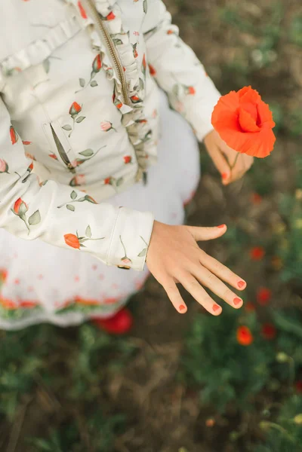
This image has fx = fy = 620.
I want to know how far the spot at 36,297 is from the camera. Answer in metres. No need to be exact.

Close to 0.99 metres.

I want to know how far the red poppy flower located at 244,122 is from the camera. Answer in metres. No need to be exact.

Close to 0.71 metres.

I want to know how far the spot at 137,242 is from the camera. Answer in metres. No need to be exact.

Close to 0.75 metres.

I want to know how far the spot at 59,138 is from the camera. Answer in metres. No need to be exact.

Close to 0.77 metres.

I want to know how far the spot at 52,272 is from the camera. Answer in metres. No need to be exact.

Close to 0.95 metres.

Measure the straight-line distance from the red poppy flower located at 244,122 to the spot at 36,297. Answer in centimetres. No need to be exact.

About 47 centimetres.

